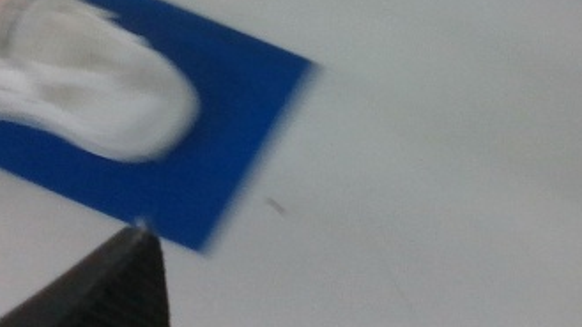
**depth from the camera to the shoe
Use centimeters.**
I'd say 30.8 centimeters.

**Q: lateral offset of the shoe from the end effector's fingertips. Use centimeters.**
My estimate is 13.1 centimeters left.

